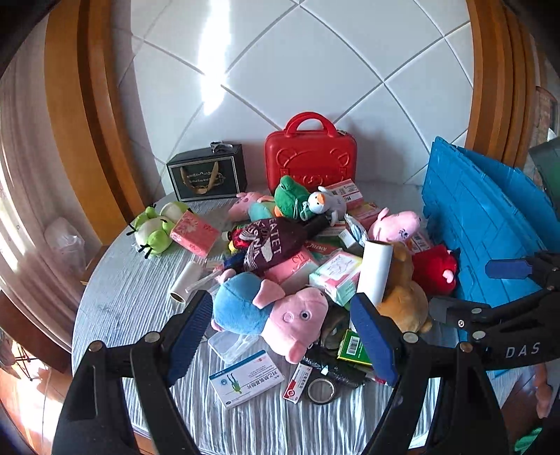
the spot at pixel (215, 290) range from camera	18.6in
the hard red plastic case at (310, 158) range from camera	24.6in
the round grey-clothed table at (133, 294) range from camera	18.5in
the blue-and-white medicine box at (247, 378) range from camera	12.6in
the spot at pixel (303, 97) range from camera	25.0in
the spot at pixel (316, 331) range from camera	12.3in
